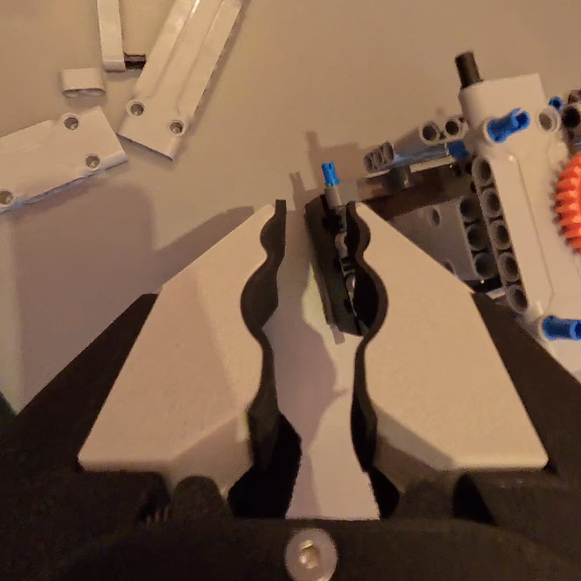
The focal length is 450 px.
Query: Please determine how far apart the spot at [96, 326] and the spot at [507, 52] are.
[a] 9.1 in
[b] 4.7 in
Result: a
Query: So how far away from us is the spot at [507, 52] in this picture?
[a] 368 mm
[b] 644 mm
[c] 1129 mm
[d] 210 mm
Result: d
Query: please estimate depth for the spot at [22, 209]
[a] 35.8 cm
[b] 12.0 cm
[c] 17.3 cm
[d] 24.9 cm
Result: c
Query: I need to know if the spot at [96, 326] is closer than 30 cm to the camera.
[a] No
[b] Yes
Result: b
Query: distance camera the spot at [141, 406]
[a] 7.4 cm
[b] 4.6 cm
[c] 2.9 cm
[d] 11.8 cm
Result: a
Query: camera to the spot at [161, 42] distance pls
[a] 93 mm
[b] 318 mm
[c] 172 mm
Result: c
